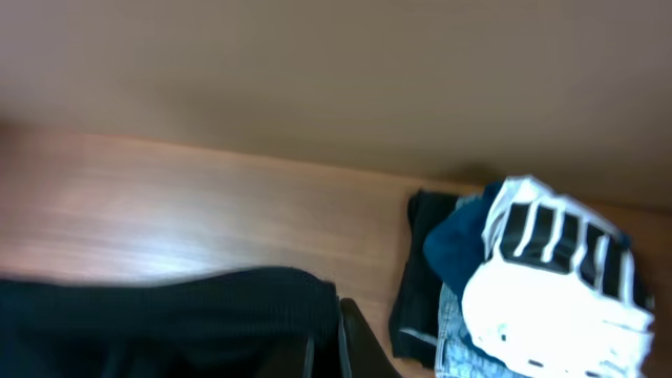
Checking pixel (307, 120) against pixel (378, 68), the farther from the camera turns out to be pixel (307, 120).
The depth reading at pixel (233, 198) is 654 mm.
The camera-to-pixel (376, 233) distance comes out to 587 mm.
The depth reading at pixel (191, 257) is 600 mm.
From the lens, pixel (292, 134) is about 600 mm away.
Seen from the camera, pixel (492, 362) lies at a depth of 416 mm.
